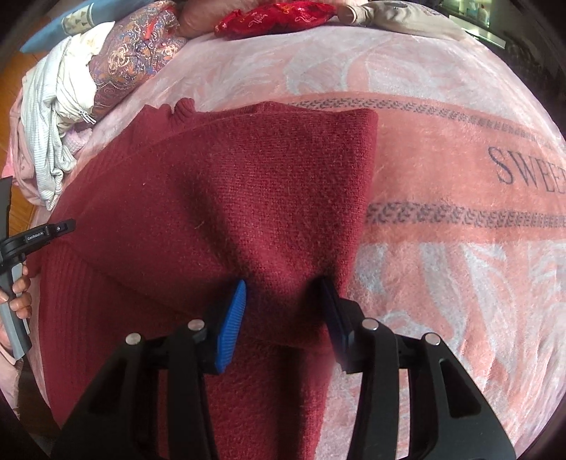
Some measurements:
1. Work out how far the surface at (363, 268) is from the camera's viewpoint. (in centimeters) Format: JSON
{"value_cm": 12}
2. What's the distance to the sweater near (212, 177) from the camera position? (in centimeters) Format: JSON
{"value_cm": 14}
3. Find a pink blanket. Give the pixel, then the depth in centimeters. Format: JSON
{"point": [460, 177], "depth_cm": 12}
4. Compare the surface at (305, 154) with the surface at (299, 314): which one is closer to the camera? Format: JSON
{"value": "surface at (299, 314)"}
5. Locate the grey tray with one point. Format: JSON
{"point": null}
